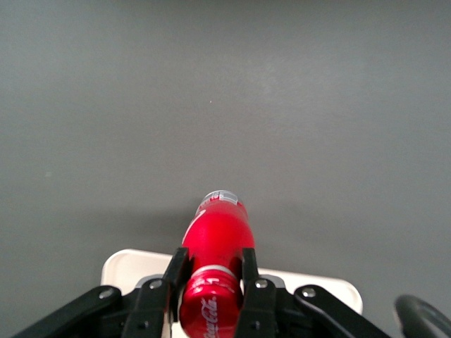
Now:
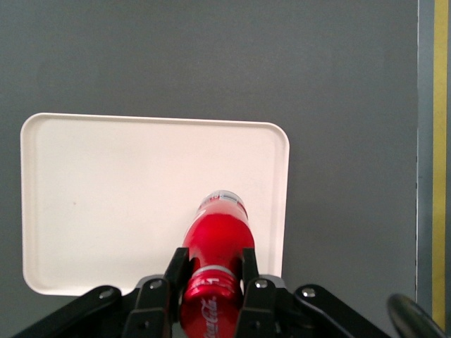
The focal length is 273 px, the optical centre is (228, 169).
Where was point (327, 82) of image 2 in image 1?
[412, 255]
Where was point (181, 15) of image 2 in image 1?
[277, 175]
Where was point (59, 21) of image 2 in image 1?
[152, 165]
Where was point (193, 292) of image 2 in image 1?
moved
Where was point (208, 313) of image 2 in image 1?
moved
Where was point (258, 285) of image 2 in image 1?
on the gripper
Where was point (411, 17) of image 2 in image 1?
out of view
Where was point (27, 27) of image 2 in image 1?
[119, 167]
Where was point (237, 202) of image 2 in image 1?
moved
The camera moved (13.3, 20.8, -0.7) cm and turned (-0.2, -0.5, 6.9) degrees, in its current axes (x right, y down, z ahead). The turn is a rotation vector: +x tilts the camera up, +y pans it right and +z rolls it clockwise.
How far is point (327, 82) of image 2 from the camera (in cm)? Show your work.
Same point in image 1: (412, 255)
Lens distortion: small
With the camera's turn undone = (412, 255) rotated by (0.2, 0.5, -6.9) degrees = (424, 232)
Disparity in y = 232 - 82 = 150 px
Pixels from centre = 232 - 169 = 63 px
Depth = (focal length × move down - pixels from centre × move ahead) / disparity = (273 × 20.8 - 63 × (-0.7)) / 150 = (5678.4 - (-44.1)) / 150 = 5722.5 / 150 = 38.1 cm
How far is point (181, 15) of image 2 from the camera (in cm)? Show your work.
Same point in image 1: (277, 175)
Lens distortion: small
With the camera's turn undone = (277, 175) rotated by (0.2, 0.5, -6.9) degrees = (280, 168)
Disparity in y = 168 - 15 = 153 px
Pixels from centre = 168 - 169 = -1 px
Depth = (focal length × move down - pixels from centre × move ahead) / disparity = (273 × 20.8 - (-1) × (-0.7)) / 153 = (5678.4 - 0.7) / 153 = 5677.7 / 153 = 37.1 cm
